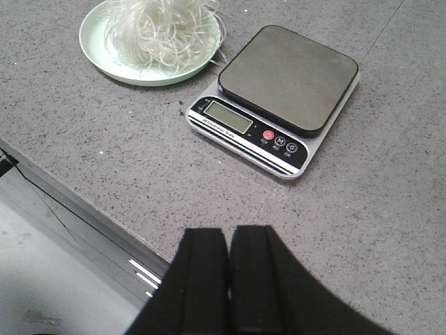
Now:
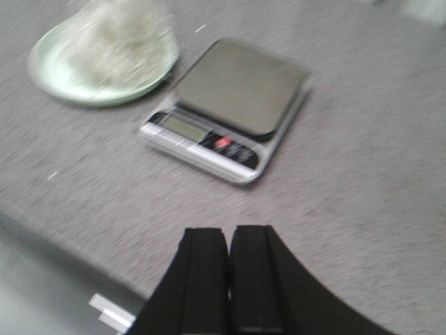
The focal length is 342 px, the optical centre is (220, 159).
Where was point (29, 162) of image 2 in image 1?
[78, 138]
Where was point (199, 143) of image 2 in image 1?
[243, 134]
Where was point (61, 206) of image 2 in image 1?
[108, 185]
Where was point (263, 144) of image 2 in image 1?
[310, 140]
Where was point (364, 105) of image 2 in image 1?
[418, 105]
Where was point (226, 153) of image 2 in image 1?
[270, 147]
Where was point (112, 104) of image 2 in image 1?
[159, 85]
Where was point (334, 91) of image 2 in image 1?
[387, 88]
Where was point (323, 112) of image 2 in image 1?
[373, 109]
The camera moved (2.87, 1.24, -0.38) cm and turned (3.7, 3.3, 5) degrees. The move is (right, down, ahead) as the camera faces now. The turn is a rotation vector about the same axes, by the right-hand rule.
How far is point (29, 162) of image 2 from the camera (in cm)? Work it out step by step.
Match in image 1: (78, 138)
Lens distortion: small
Without the rotation = (78, 138) rotated by (-3.7, -3.3, -5) degrees = (54, 173)
Shift in x = 54 − 29 = 25 px
Pixels from centre = 54 − 220 = -166 px
Depth = (focal length × move right − pixels from centre × move ahead) ÷ shift = (342 × 2.87 − (-166) × (-0.38)) ÷ 25 = (981.54 − 63.08) ÷ 25 = 918.46 ÷ 25 = 36.7 cm
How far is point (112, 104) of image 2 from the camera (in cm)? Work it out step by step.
Match in image 1: (159, 85)
Lens distortion: small
Without the rotation = (159, 85) rotated by (-3.7, -3.3, -5) degrees = (134, 113)
Shift in x = 134 − 112 = 22 px
Pixels from centre = 134 − 220 = -86 px
Depth = (focal length × move right − pixels from centre × move ahead) ÷ shift = (342 × 2.87 − (-86) × (-0.38)) ÷ 22 = (981.54 − 32.68) ÷ 22 = 948.86 ÷ 22 = 43.1 cm
